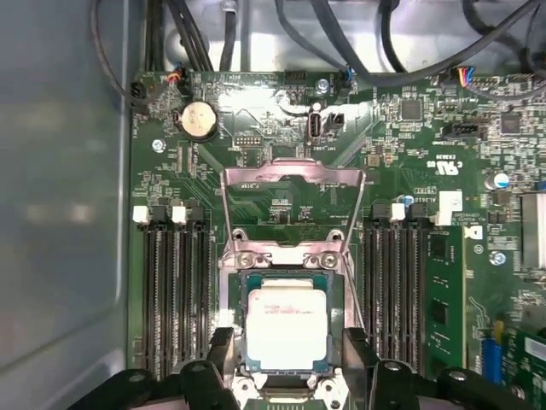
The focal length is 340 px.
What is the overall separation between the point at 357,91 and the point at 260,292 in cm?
12.8

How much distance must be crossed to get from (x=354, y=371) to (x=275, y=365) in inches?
2.72

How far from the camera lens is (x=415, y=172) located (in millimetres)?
195

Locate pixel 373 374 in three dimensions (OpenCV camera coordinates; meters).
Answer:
(0.034, 0.055, 0.111)

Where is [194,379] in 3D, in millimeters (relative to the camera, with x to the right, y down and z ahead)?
(-23, 51, 100)

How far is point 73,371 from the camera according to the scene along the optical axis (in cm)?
14.5

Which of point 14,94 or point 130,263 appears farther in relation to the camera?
point 130,263

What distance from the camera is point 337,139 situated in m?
0.196

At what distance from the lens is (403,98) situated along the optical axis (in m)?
0.197

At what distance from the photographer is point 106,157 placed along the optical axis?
0.570 ft

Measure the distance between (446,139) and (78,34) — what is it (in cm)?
19.6

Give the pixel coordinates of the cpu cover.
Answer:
(248, 178)

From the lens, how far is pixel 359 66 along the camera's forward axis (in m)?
0.170

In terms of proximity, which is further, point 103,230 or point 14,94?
point 103,230

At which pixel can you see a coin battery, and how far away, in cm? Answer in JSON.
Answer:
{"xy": [198, 120], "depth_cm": 19.1}

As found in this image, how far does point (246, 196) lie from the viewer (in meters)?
0.195

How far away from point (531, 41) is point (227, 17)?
179 mm

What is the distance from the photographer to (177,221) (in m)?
0.178

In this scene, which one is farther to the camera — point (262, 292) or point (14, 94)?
point (262, 292)
